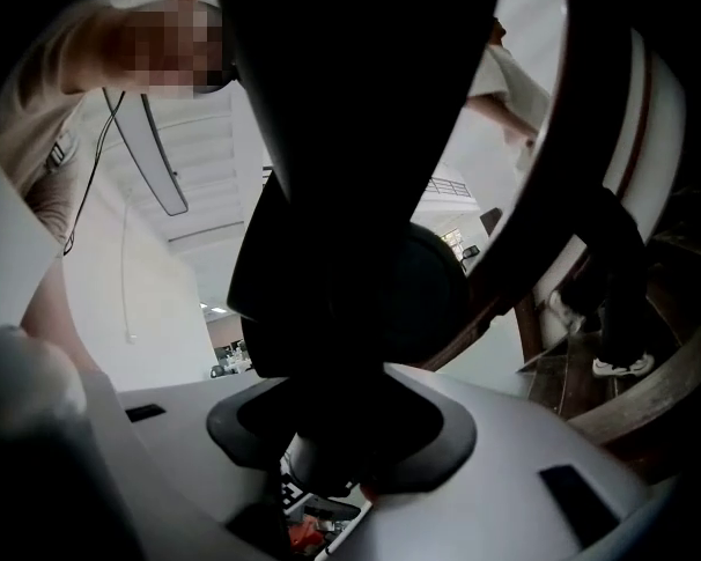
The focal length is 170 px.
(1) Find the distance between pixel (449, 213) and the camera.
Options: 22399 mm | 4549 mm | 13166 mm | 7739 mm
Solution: 4549 mm
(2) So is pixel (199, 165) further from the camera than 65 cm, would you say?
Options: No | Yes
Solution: Yes
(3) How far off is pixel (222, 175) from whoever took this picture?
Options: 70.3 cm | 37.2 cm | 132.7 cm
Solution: 132.7 cm
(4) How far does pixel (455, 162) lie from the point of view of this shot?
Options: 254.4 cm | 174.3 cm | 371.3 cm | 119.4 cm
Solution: 119.4 cm
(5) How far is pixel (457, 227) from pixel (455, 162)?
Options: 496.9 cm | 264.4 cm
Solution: 496.9 cm
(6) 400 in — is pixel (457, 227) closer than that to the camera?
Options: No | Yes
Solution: Yes
